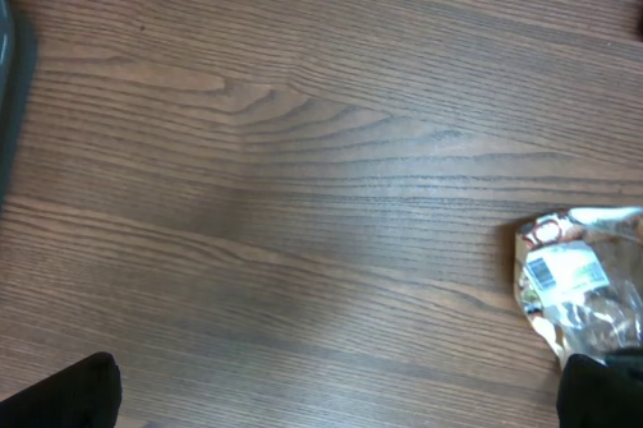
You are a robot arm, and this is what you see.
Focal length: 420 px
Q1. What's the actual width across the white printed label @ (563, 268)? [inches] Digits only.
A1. 2.1

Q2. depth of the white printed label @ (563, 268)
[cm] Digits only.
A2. 30.3

